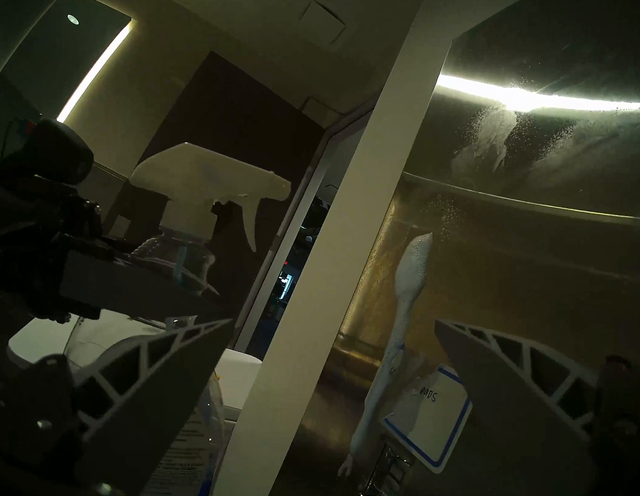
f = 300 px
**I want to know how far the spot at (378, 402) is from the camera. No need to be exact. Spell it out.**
two hundred fifteen millimetres

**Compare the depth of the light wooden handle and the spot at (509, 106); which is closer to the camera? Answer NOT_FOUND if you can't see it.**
NOT_FOUND

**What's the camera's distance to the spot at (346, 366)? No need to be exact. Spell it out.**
two hundred sixty-eight millimetres

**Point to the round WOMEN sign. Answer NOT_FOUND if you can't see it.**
NOT_FOUND

